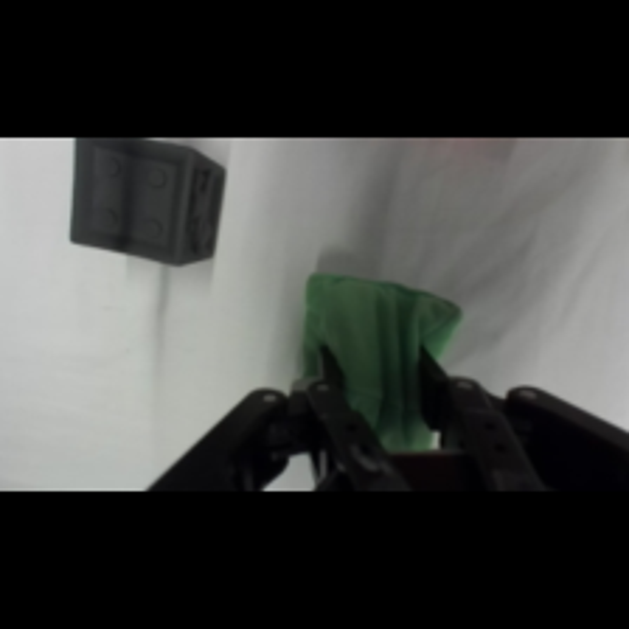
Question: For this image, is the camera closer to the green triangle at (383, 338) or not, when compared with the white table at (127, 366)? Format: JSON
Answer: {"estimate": true}

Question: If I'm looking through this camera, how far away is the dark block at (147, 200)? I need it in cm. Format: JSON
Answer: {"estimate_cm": 16.3}

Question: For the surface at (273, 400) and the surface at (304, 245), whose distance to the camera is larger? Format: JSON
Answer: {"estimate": "surface at (304, 245)"}

